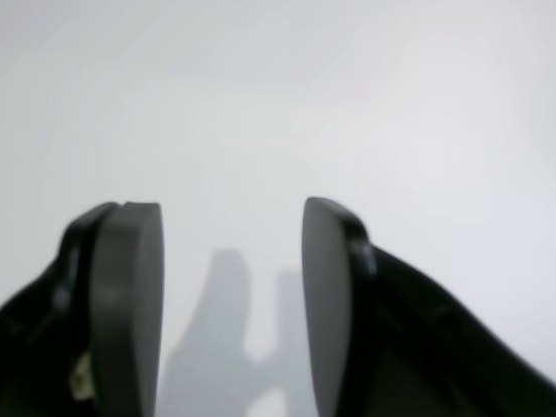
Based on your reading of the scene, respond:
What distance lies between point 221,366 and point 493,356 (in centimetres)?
15.4

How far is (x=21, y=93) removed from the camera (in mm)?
254

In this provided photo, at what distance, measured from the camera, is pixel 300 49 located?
0.27 meters

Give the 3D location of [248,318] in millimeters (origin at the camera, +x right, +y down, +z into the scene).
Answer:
(-12, 44, 220)

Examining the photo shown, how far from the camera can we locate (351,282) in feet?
0.29

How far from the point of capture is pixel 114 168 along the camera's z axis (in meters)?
0.24

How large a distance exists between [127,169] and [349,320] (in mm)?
178

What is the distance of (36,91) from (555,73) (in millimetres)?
243

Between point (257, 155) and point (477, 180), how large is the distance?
0.10m

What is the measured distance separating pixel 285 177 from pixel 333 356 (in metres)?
0.16

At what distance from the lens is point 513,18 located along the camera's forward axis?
11.39 inches

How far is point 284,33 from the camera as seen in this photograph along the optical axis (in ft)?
0.91

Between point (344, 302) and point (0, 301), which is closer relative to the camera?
point (344, 302)

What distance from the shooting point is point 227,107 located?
0.848ft

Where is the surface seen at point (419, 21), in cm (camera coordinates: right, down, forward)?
(6.7, -9.0, 28.5)

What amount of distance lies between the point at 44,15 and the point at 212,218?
13.6 cm

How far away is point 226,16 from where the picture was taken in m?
0.28

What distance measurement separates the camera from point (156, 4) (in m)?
0.28

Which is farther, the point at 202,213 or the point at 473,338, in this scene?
the point at 202,213

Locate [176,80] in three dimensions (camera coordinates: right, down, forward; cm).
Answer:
(-4.8, -6.0, 26.2)
